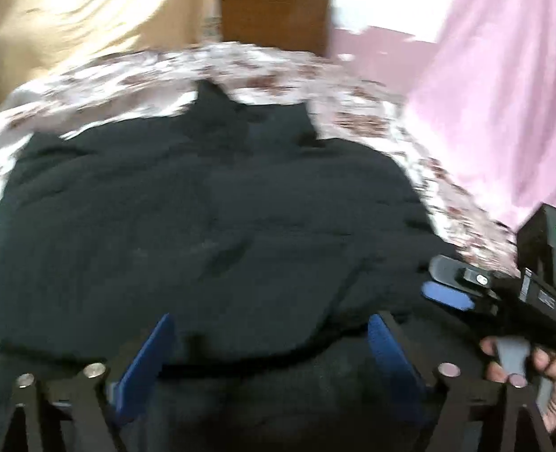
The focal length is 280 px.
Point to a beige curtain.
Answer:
[67, 4]

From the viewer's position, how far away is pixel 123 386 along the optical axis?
6.2 cm

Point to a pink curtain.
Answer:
[534, 85]

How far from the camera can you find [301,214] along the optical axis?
30.9 centimetres

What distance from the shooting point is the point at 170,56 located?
89.3 cm

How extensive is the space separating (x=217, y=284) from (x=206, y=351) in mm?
58

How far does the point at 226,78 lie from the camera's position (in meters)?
0.651

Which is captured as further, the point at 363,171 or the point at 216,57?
the point at 216,57

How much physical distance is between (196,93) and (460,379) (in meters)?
0.434

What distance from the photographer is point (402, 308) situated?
23.7 centimetres

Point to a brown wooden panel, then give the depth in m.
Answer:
(276,13), 1.262 m

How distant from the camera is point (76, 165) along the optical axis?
25.0 centimetres

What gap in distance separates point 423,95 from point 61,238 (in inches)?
39.52

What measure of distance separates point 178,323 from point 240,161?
242mm

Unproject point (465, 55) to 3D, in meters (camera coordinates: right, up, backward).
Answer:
(0.610, 0.562, -0.610)

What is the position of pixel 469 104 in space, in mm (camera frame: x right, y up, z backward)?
(600, 387, -645)

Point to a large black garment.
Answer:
(204, 232)

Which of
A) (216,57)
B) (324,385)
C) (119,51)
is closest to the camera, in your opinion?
(324,385)

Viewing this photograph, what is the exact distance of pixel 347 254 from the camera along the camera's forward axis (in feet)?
0.898

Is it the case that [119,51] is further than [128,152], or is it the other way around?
[119,51]

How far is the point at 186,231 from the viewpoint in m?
0.243

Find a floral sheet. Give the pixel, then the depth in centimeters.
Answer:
(285,76), 83.8 centimeters
